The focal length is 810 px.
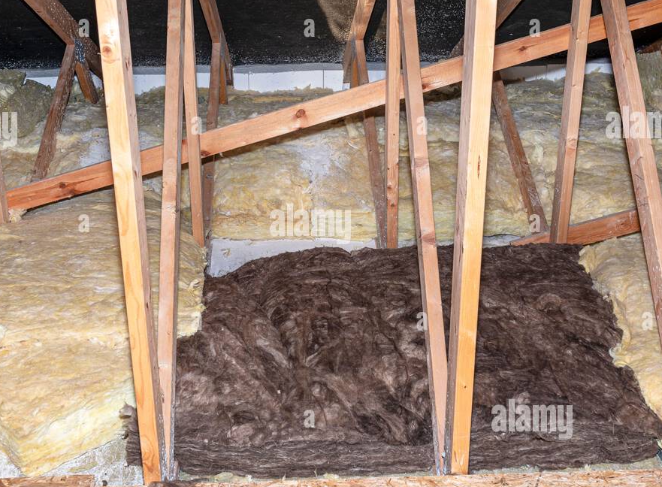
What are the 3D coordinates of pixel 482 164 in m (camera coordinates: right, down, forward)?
(0.46, -0.24, 2.49)

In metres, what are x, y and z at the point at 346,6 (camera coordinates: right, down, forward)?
(0.10, -1.61, 5.52)

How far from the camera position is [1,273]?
14.4 feet

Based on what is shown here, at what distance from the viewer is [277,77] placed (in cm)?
677

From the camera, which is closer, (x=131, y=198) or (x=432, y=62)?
(x=131, y=198)

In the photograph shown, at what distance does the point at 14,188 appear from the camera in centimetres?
506

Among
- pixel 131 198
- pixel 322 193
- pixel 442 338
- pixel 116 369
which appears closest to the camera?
pixel 131 198

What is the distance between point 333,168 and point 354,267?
4.62ft

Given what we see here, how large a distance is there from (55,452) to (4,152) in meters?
3.13

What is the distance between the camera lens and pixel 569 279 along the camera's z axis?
178 inches

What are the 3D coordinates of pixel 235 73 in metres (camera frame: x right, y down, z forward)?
(-0.80, -1.42, 6.76)

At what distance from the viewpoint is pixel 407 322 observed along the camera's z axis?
4.15m

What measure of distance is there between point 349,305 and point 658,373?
1.55 meters

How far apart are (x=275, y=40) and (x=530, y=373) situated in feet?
11.3

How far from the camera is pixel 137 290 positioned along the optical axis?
8.46 feet

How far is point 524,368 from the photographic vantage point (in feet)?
12.7

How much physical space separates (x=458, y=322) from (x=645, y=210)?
48.1 inches

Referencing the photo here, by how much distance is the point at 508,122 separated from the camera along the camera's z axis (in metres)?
5.75

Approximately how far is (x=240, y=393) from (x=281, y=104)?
11.1 ft

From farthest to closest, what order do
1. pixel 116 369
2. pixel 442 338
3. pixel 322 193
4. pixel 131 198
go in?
pixel 322 193 → pixel 116 369 → pixel 442 338 → pixel 131 198

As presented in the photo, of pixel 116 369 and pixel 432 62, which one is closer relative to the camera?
pixel 116 369

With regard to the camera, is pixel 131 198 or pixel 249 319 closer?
pixel 131 198

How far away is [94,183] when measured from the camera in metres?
4.85
